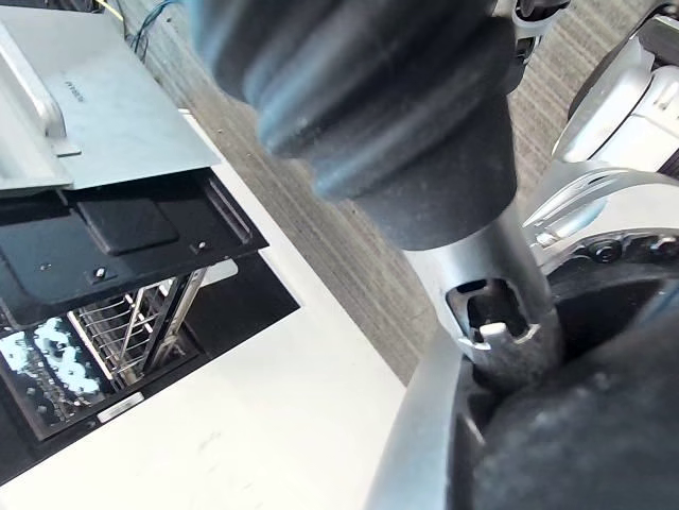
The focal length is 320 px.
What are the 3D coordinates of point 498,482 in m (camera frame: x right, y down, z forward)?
(0.033, 0.042, 0.063)

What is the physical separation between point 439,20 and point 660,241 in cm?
14.1

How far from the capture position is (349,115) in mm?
71

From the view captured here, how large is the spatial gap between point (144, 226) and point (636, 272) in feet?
1.51

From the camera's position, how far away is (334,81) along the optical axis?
0.07 metres

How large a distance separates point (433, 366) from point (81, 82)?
0.58 meters

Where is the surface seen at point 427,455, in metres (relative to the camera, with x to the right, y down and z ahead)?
(0.021, 0.040, 0.069)

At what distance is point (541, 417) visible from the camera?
6.5cm

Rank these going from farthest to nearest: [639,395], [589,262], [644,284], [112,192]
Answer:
[112,192] > [589,262] > [644,284] > [639,395]

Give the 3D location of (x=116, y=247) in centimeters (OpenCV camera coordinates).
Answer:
(-24.9, -2.4, 37.3)

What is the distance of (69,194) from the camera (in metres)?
0.37

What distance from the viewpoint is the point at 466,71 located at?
0.07 m

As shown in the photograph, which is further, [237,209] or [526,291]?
[237,209]

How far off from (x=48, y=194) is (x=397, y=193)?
1.419 feet

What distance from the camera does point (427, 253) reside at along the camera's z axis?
0.270ft

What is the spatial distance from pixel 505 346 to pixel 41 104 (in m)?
0.51

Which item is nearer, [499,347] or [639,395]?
[639,395]

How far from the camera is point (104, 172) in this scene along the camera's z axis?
0.40 metres

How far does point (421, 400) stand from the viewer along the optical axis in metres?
0.08

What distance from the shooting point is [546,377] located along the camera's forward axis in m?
0.07

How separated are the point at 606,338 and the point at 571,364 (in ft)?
0.08

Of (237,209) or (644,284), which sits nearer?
(644,284)

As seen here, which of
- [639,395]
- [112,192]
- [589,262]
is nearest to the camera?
[639,395]
